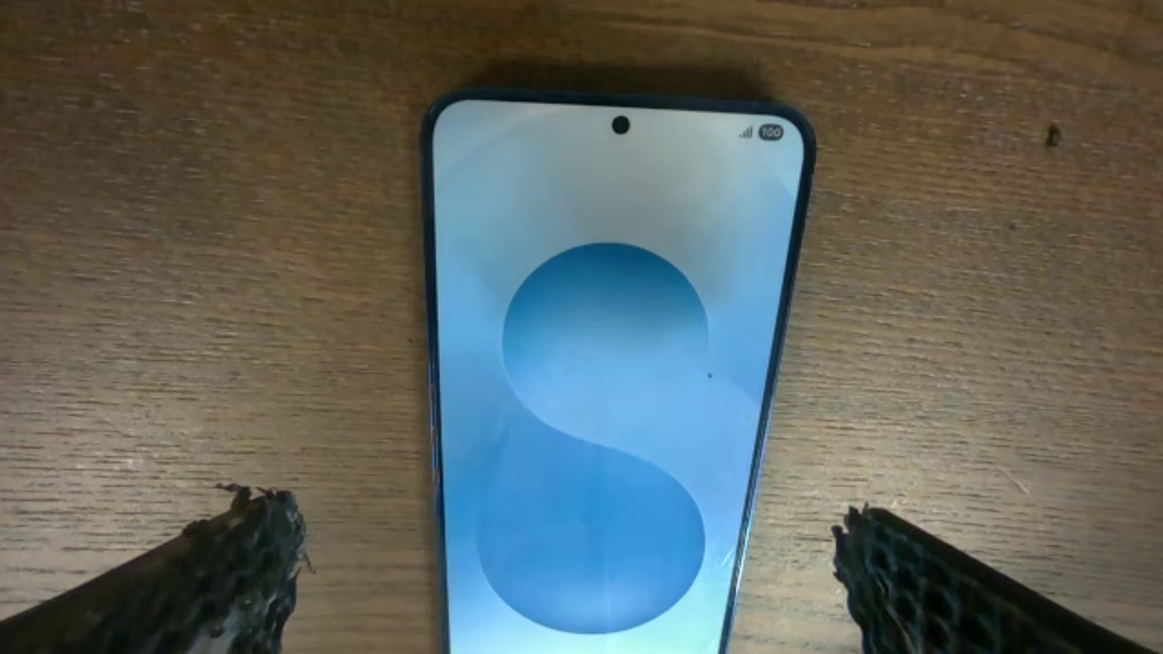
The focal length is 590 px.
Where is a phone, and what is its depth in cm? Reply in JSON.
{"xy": [615, 206], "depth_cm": 11.9}
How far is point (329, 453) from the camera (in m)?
0.146
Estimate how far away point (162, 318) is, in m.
0.133
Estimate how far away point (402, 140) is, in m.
0.122
